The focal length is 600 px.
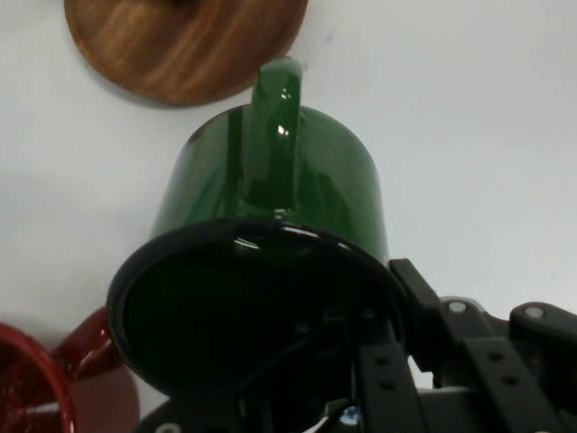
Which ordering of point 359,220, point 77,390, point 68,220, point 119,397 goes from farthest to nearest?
point 68,220 → point 119,397 → point 77,390 → point 359,220

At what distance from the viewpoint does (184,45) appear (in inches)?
14.00

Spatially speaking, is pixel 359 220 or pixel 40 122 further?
pixel 40 122

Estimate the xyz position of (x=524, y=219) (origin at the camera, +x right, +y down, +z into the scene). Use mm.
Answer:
(123, 2, 317)

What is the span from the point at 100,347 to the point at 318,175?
0.492 feet

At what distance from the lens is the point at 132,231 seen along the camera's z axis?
1.098ft

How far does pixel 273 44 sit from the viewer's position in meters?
0.35

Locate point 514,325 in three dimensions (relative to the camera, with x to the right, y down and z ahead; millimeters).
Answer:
(55, 26, 147)

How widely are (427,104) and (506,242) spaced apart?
8.6cm

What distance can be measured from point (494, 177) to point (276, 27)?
0.15m

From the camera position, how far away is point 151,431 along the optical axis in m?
0.11

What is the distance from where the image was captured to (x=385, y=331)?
14.2 centimetres

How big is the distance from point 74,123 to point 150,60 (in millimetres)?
57

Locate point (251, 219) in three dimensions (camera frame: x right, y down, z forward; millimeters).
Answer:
(-9, 1, 147)

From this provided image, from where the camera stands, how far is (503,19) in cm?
34.2

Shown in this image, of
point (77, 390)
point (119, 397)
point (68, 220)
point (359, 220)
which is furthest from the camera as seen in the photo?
point (68, 220)

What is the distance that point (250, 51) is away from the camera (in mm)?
347

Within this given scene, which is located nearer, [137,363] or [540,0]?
[137,363]

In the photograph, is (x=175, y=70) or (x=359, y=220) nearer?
(x=359, y=220)

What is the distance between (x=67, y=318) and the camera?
328 millimetres

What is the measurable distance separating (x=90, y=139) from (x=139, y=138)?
2.8cm

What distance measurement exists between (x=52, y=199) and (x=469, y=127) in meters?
0.23

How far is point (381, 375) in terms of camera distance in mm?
114
